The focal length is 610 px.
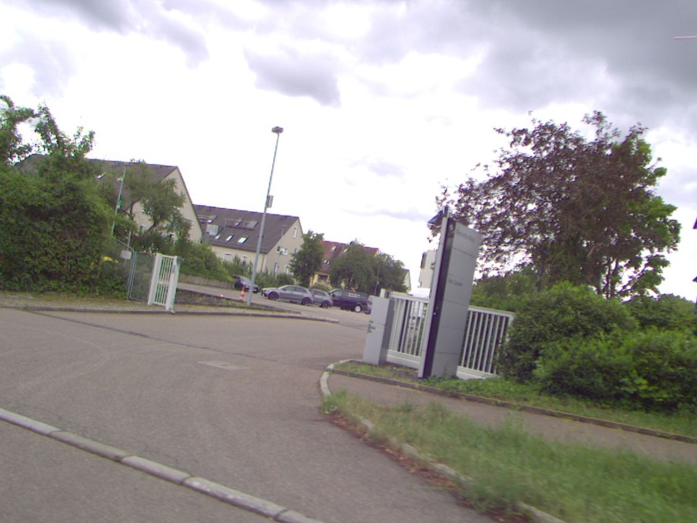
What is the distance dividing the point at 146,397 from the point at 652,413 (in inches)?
318

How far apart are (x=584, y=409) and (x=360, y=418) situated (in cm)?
482

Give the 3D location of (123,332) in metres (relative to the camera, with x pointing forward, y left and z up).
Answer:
(15.81, 5.83, -1.78)

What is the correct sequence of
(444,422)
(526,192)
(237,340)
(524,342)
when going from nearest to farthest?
(444,422) < (524,342) < (526,192) < (237,340)

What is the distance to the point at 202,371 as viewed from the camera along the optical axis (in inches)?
410

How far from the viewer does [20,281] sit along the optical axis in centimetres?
2140

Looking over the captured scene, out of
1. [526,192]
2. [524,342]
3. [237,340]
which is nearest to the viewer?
[524,342]

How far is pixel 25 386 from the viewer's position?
7.45 m

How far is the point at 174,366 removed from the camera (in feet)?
34.5

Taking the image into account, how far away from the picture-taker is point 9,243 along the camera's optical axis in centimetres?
2094

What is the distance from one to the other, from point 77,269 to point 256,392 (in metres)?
16.1

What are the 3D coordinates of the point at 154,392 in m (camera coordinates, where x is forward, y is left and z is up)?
(7.97, 2.55, -1.66)

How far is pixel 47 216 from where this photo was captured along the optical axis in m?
22.4

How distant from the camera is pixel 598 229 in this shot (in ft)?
44.9

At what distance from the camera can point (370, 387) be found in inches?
422

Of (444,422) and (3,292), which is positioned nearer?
(444,422)

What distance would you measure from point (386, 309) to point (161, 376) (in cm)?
622

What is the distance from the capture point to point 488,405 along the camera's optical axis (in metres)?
10.3

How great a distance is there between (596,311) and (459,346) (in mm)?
2858

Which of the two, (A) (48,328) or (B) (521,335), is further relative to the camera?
(A) (48,328)

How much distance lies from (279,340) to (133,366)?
8325 millimetres

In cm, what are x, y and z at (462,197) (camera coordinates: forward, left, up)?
(1467, -271, 144)

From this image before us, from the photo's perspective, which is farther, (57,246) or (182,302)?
(182,302)
